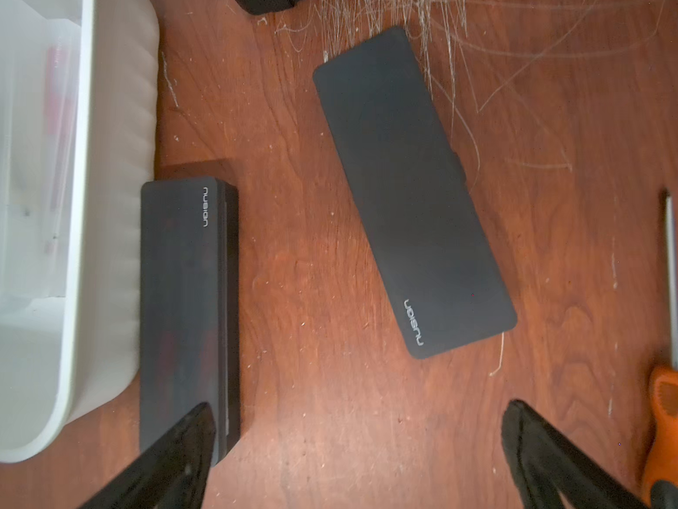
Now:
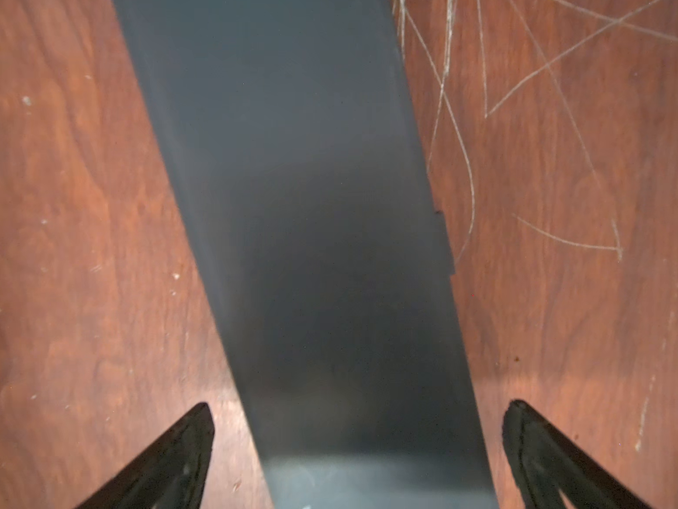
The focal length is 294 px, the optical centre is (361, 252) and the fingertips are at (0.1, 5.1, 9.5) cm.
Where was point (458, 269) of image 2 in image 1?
[475, 190]
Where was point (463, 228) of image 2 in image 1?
[474, 168]
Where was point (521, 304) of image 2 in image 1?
[515, 204]
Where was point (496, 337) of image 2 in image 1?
[503, 225]
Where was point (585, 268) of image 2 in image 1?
[551, 179]
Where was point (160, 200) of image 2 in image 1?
[325, 179]
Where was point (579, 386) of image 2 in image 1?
[563, 248]
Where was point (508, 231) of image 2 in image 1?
[500, 166]
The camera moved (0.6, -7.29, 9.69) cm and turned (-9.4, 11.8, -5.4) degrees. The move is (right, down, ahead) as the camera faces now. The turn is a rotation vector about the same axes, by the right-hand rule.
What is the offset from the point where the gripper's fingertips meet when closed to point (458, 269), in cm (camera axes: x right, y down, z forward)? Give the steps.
In image 1: (475, 190)
Lens distortion: small
Without the rotation = (475, 190) rotated by (9.4, -11.8, 5.4) degrees = (420, 151)
Disparity in y = 151 − 269 = -118 px
Pixels from centre = 151 − 252 = -101 px
Depth = (focal length × move down − pixels from centre × move ahead) ÷ disparity = (294 × (-7.29) − (-101) × 9.69) ÷ (-118) = (-2143.26 − (-978.69)) ÷ (-118) = -1164.57 ÷ (-118) = 9.9 cm
Right of the camera = (x − centre x) × depth ÷ focal length = (458 − 361) × 9.9 ÷ 294 = 3.3 cm
Down from the camera = (y − centre y) × depth ÷ focal length = (269 − 252) × 9.9 ÷ 294 = 0.6 cm
From the fingertips = (right, down, depth) − fingertips = (3.3, 0.6, 9.9) − (0.1, 5.1, 9.5) = (3.2, -4.5, 0.4) cm
Would closing now pinch that exact spot? no
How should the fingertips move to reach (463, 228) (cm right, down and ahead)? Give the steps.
In image 1: (474, 168)
Lens distortion: small, but non-square pixels can throw off triangulation
Depth ≈ 10.4 cm
Right of the camera = (x − centre x) × depth ÷ focal length = (463 − 361) × 10.4 ÷ 294 = 3.6 cm
Down from the camera = (y − centre y) × depth ÷ focal length = (228 − 252) × 10.4 ÷ 294 = -0.8 cm
From the fingertips = (right, down, depth) − fingertips = (3.6, -0.8, 10.4) − (0.1, 5.1, 9.5) = (3.5, -5.9, 0.9) cm
Would closing now pinch that exact spot? no
